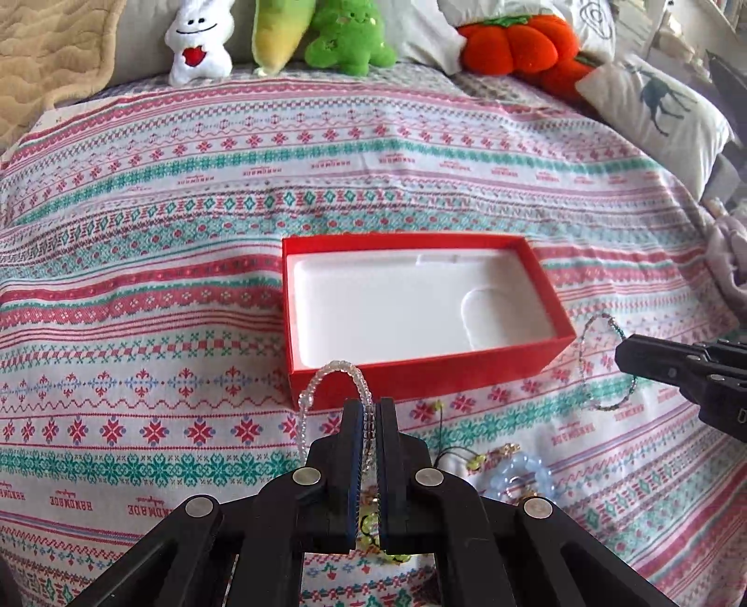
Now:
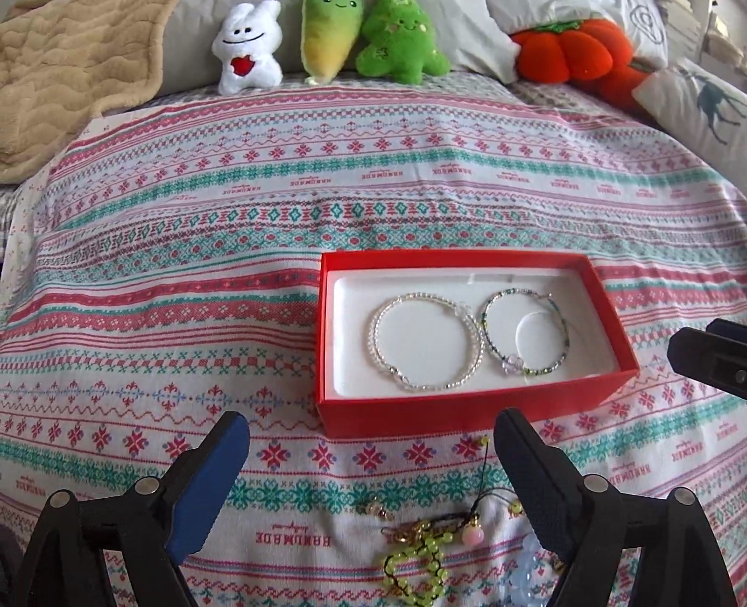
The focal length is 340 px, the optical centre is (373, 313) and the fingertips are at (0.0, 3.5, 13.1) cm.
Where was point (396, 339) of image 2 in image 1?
[352, 316]
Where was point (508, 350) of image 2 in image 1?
[454, 322]
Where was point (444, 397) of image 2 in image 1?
[402, 363]
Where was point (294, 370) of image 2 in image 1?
[258, 349]
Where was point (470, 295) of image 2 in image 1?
[418, 274]
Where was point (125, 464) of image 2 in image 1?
[105, 454]
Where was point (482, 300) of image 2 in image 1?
[430, 278]
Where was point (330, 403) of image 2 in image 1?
[299, 373]
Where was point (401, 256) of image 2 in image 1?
[351, 240]
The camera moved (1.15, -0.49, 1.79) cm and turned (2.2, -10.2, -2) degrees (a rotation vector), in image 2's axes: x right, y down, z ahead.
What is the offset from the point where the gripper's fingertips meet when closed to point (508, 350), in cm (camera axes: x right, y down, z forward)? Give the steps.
Same point in image 1: (454, 322)
Lens distortion: too large to triangulate
Depth ≈ 18.4 cm
Right of the camera ≈ 7.7 cm
Down from the camera ≈ 2.1 cm
Offset = (right, down, depth) − fingertips = (7.7, 2.1, 18.4) − (0.0, 3.5, 13.1) = (7.7, -1.4, 5.3) cm
Between the fingers? no
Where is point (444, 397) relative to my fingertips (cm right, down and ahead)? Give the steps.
Same point in image 1: (402, 363)
Lens distortion: too large to triangulate
Depth ≈ 14.5 cm
Right of the camera = (x − centre x) × depth / focal length = (444 − 373) × 14.5 / 340 = 3.0 cm
Down from the camera = (y − centre y) × depth / focal length = (397 − 313) × 14.5 / 340 = 3.6 cm
Offset = (right, down, depth) − fingertips = (3.0, 3.6, 14.5) − (0.0, 3.5, 13.1) = (3.0, 0.1, 1.4) cm
Between the fingers? maybe
